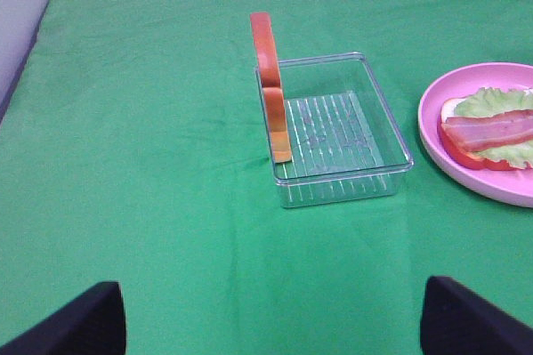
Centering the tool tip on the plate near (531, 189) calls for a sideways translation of 263 mm to the right.
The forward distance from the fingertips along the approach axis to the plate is 308 mm.
